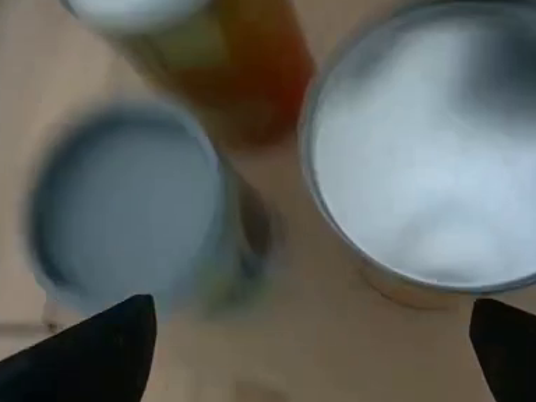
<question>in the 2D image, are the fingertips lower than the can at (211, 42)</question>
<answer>Yes.</answer>
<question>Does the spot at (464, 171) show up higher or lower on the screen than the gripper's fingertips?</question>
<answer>The spot at (464, 171) is higher in the picture.</answer>
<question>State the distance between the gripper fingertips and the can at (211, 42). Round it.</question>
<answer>The fingertips are 0.10m from the can at (211, 42).</answer>
